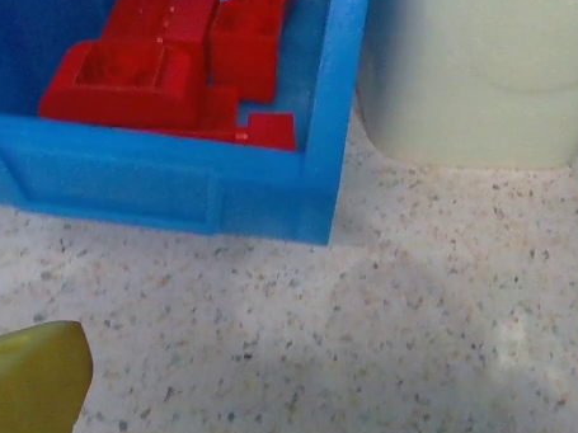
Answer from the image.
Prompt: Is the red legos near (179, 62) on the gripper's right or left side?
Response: left

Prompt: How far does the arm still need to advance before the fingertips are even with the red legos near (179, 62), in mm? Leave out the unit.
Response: 140

